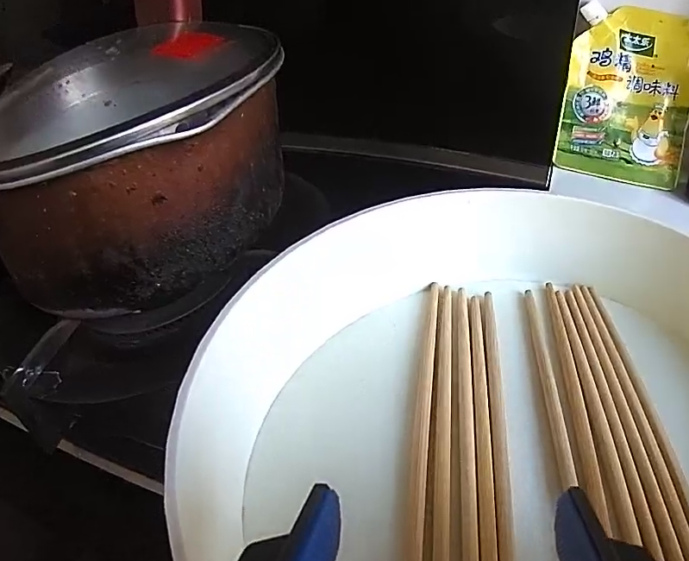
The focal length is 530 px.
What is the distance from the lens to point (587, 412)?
21.9 cm

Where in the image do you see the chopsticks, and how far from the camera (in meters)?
(458, 527), 0.185 meters

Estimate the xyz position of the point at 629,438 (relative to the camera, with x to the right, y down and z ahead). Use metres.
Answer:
(0.128, 0.069, 0.206)

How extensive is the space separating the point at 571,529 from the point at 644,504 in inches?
4.67

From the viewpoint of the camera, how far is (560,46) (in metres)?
0.38

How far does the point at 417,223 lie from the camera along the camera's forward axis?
0.896ft

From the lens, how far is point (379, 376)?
250 millimetres

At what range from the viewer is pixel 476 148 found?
0.46 metres

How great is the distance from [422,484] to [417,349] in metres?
0.08

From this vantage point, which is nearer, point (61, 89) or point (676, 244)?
point (61, 89)

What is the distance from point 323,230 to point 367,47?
270 millimetres

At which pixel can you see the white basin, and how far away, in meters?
(209, 406), 0.191 meters

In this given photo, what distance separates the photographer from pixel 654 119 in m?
0.41

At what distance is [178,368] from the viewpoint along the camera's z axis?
0.854 ft

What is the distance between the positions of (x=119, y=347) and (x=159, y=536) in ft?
0.34

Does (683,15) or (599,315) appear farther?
(683,15)

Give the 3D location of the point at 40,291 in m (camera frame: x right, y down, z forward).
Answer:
(-0.158, -0.001, 0.241)

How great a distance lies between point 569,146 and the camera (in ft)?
1.50

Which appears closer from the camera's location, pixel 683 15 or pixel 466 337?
pixel 466 337
